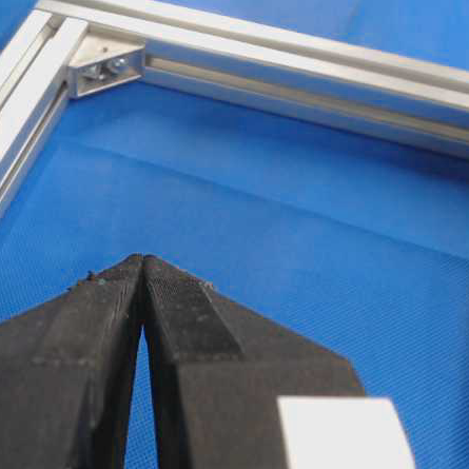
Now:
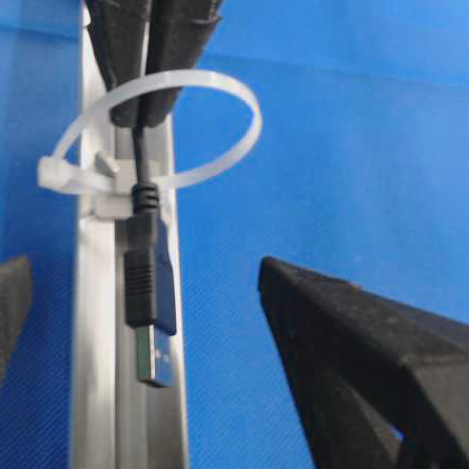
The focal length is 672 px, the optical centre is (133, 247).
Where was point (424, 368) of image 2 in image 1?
on the gripper
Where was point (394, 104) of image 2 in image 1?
out of view
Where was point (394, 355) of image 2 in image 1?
on the gripper
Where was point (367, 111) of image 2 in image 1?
out of view
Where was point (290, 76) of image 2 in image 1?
out of view
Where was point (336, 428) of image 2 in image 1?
on the gripper
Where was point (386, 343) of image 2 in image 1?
on the gripper
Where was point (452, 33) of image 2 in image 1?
out of view
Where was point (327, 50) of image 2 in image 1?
out of view
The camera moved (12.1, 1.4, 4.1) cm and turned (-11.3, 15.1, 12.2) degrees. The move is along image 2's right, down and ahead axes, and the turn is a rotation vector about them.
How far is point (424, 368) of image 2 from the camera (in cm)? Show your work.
Match in image 1: it moves with the camera, so can't triangulate
Depth by eye ≈ 8.2 cm
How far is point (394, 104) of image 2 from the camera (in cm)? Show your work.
Match in image 1: out of view, so can't triangulate
Depth by eye ≈ 27.3 cm
